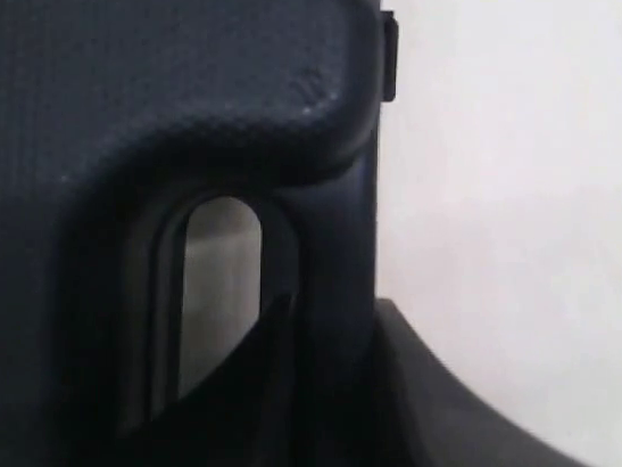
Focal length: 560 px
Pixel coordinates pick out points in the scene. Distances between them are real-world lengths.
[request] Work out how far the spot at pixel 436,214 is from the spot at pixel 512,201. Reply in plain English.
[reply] The Euclidean distance from the spot at pixel 436,214 to the spot at pixel 512,201 measures 3.5 centimeters.
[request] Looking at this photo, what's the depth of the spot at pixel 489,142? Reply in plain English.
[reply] Seen from the camera, the spot at pixel 489,142 lies at a depth of 22.3 centimeters.
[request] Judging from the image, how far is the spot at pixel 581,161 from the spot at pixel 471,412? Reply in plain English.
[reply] The spot at pixel 581,161 and the spot at pixel 471,412 are 20.0 centimeters apart.
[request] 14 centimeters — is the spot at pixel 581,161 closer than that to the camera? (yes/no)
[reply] No
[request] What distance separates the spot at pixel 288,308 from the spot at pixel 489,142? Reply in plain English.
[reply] The distance from the spot at pixel 288,308 to the spot at pixel 489,142 is 14.6 centimeters.
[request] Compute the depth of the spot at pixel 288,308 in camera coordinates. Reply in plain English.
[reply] The camera sees the spot at pixel 288,308 at a depth of 11.0 centimeters.
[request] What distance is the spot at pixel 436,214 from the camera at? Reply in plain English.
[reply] From where the picture was taken, the spot at pixel 436,214 is about 21.7 centimeters away.
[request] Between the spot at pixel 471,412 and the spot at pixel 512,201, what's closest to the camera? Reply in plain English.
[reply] Of the spot at pixel 471,412 and the spot at pixel 512,201, the shallower in depth is the spot at pixel 471,412.
